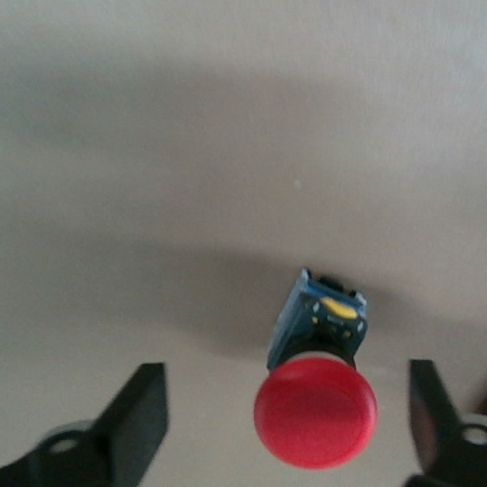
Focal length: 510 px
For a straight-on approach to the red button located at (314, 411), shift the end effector 0.9cm right and 0.5cm down.
